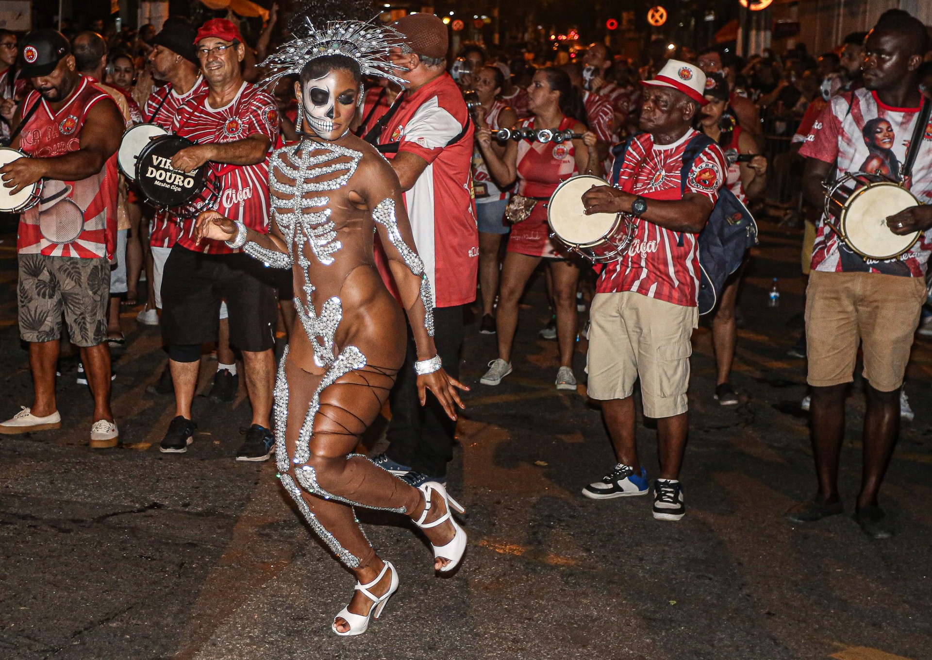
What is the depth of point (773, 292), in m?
10.56
